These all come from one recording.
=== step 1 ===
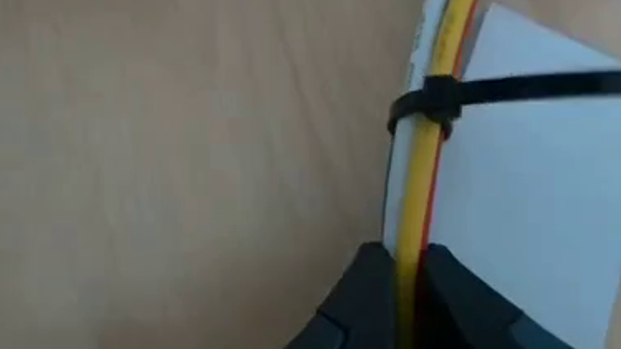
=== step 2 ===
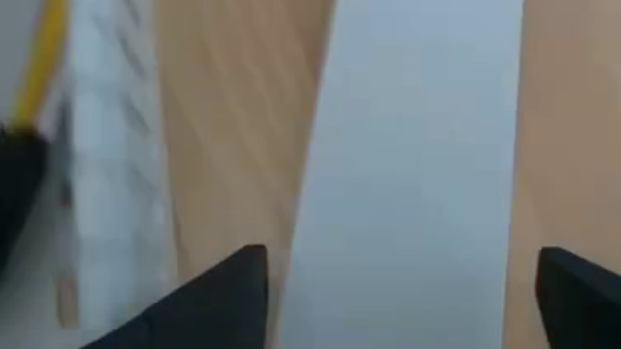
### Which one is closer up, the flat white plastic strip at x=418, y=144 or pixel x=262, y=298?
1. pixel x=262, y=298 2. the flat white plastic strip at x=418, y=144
1

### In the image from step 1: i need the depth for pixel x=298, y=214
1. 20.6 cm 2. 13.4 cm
2

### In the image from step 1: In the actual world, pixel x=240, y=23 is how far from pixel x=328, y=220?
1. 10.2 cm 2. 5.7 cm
2

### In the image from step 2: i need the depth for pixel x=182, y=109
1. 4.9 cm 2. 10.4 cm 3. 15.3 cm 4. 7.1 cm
3

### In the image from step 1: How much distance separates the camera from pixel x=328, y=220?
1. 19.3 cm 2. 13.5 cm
2

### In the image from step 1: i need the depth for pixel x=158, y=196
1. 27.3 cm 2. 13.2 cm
2

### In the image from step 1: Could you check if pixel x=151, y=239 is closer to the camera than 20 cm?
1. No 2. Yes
2

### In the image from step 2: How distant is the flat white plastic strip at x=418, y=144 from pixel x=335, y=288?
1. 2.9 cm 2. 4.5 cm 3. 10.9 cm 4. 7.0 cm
2

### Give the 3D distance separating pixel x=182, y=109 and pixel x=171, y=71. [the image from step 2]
1.3 cm.

